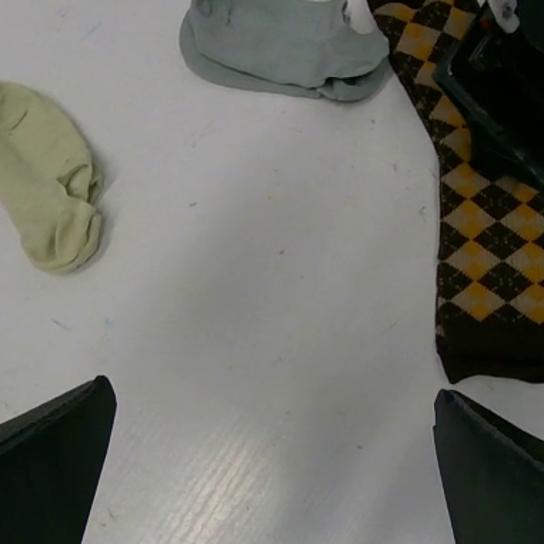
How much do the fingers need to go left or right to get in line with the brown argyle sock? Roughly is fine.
14 centimeters right
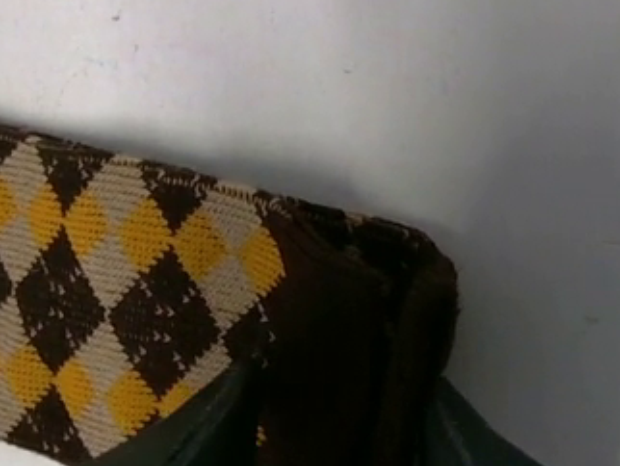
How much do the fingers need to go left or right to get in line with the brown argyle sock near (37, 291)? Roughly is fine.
7 centimeters left
